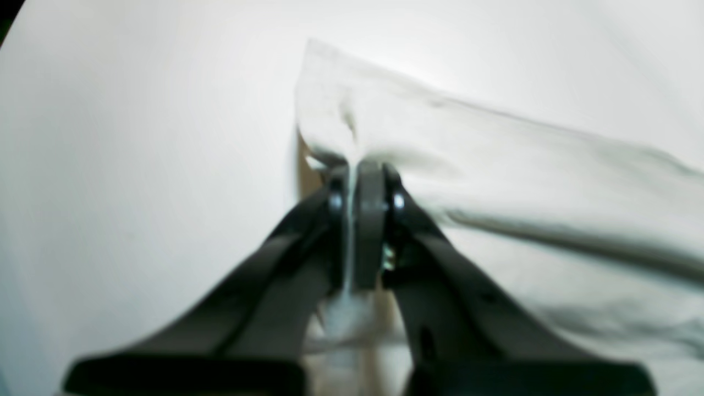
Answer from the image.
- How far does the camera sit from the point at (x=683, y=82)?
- 18.5 cm.
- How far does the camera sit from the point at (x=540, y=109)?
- 17.9 cm.
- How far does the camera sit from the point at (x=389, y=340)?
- 14.8 cm.
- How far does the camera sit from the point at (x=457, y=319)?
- 6.2 cm.
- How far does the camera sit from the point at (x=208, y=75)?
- 17.8 cm.
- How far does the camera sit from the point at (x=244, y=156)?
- 17.1 cm.
